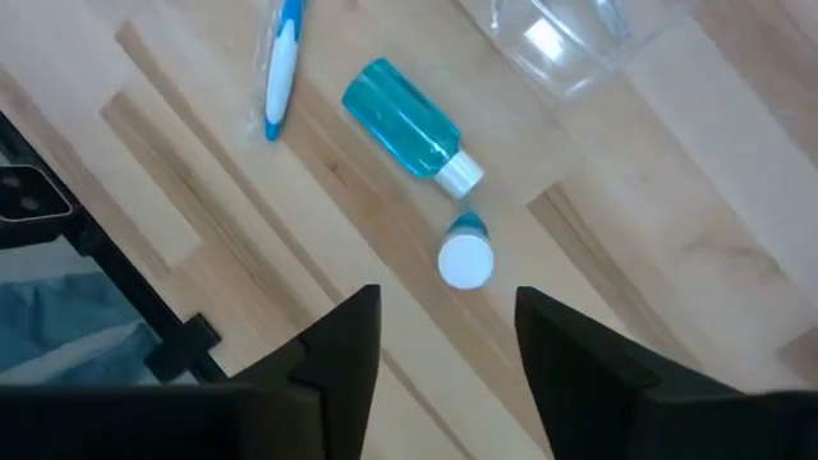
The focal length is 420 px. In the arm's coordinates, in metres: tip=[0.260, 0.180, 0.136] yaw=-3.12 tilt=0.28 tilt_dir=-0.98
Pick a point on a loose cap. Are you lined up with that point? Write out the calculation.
Loose cap: pixel (467, 261)
Where the gripper would land: (458, 260)
Error right in the image ≈ 0.003 m
Error up in the image ≈ 0.000 m
Image right, in the arm's axes = (cos(yaw), sin(yaw)) = (cos(-3.12), sin(-3.12)) = (-1.000, -0.022)
Image up, in the arm's axes = (-sin(yaw), cos(yaw)) = (0.022, -1.000)
Move = error right × image right + error up × image up = 0.003 × (-1.000, -0.022) + 0.000 × (0.022, -1.000) = (-0.003, 0.000) m
Target = tip + move = (0.260, 0.180) + (-0.003, 0.000) = (0.257, 0.180) m
Length of the move = √((-0.003)² + 0.000²) = 0.003 m
Lined up (within 0.02 m)? 0.003 < 0.02, so yes
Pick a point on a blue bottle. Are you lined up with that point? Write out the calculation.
Blue bottle: pixel (405, 122)
Where the gripper would land: (458, 260)
Error right in the image ≈ -0.033 m
Error up in the image ≈ 0.064 m
Image right, in the arm's axes = (cos(yaw), sin(yaw)) = (cos(-3.12), sin(-3.12)) = (-1.000, -0.022)
Image up, in the arm's axes = (-sin(yaw), cos(yaw)) = (0.022, -1.000)
Move = error right × image right + error up × image up = -0.033 × (-1.000, -0.022) + 0.064 × (0.022, -1.000) = (0.034, -0.063) m
Target = tip + move = (0.260, 0.180) + (0.034, -0.063) = (0.294, 0.117) m
Length of the move = √(0.034² + (-0.063)²) = 0.072 m
Lined up (within 0.02 m)? 0.072 ≥ 0.02, so no
